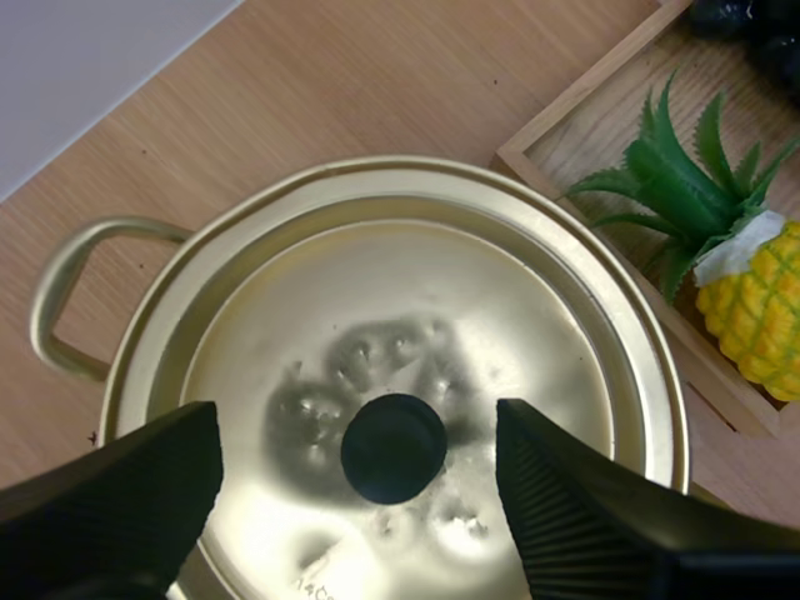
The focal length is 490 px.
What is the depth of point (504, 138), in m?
0.231
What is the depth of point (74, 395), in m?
0.220
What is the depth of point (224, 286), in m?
0.149
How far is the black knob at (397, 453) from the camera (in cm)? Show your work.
Real size ~ 2.5 cm
Opposite edges: (357, 412), (427, 483)
Size in the image = sqrt((427 - 357)**2 + (483 - 412)**2) = 100 px
Depth = focal length * real size / size in the image = 490 * 2.5 / 100 = 12.2 cm
